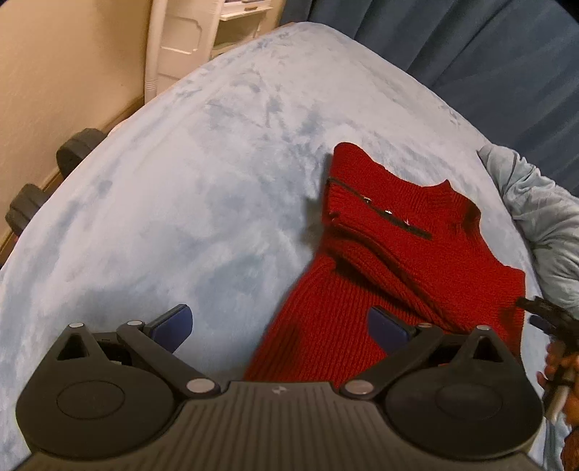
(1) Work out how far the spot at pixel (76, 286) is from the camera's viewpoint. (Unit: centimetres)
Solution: 17.4 cm
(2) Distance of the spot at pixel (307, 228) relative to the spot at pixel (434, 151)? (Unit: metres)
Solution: 0.488 m
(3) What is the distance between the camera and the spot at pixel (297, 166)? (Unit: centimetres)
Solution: 33.3 cm
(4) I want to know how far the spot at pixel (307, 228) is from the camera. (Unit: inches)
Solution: 11.4 in
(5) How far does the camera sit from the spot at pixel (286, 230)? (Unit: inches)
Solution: 10.9 in
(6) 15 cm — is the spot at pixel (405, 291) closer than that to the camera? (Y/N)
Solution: N
